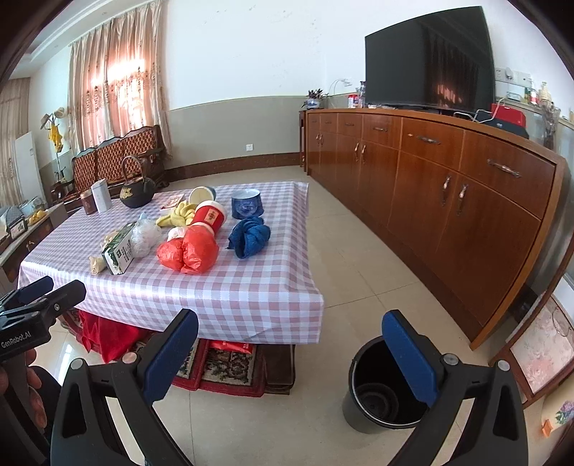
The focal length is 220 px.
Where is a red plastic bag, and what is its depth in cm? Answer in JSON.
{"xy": [170, 253], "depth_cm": 32.8}
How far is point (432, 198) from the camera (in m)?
0.787
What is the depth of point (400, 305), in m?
0.838
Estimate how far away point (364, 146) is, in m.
1.226
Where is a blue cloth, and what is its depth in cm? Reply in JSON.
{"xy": [250, 235], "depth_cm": 38.0}
